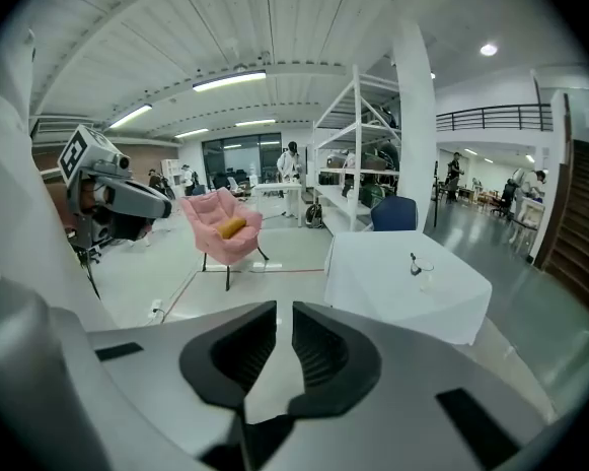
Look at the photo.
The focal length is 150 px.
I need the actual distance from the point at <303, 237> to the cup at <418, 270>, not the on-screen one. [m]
It's about 2.02 m.
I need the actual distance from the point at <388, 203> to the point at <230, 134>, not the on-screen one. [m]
It's about 5.62 m.
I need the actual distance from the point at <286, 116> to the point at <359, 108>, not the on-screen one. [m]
It's about 4.47 m.
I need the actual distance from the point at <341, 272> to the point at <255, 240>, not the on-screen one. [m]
It's about 1.04 m.
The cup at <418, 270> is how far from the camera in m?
0.44 m, roughly.
